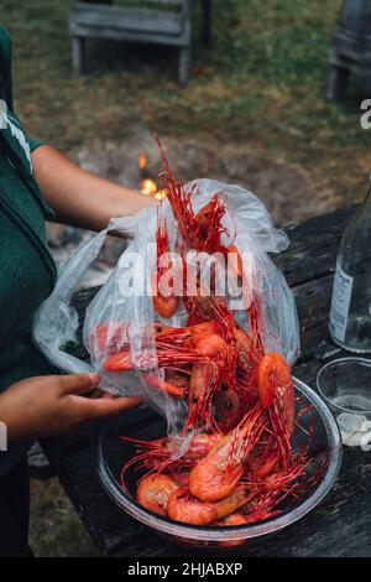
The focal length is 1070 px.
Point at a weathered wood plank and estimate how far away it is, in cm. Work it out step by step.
Position in the image: (125, 20)
Endpoints: (71, 15), (182, 24)
Apparent size = sqrt((182 - 71)^2 + (24 - 15)^2) = 111 px
Actual size: about 50.0 cm
Depth = focal length * actual size / apparent size = 1070 * 50.0 / 111 = 482.0 cm
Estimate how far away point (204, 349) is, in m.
1.613
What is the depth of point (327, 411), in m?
1.679
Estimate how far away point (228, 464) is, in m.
1.544
